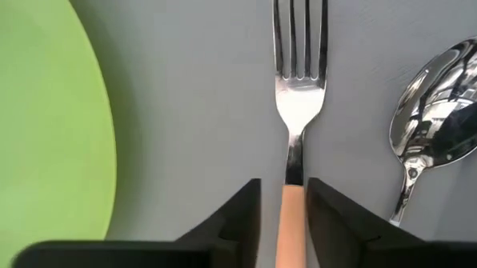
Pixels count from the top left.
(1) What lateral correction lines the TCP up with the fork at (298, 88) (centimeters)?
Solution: 1.0 cm right
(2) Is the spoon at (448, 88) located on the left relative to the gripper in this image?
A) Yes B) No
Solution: B)
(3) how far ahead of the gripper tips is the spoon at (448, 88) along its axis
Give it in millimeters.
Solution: 12 mm
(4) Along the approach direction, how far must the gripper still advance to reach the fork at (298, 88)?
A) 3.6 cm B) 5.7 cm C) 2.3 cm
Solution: A)
